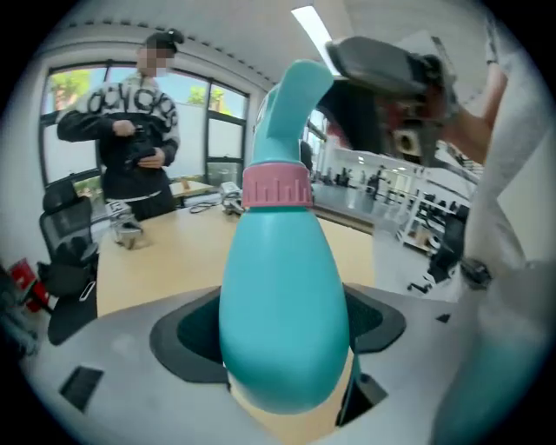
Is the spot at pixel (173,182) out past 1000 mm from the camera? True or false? true
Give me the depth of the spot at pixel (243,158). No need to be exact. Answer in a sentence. The estimated depth of the spot at pixel (243,158) from the camera is 2774 mm.
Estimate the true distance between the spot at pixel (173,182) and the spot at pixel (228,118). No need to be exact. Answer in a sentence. The distance of the spot at pixel (173,182) from the spot at pixel (228,118) is about 1580 mm.
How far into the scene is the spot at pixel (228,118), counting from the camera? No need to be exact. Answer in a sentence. Seen from the camera, the spot at pixel (228,118) lies at a depth of 2067 mm.
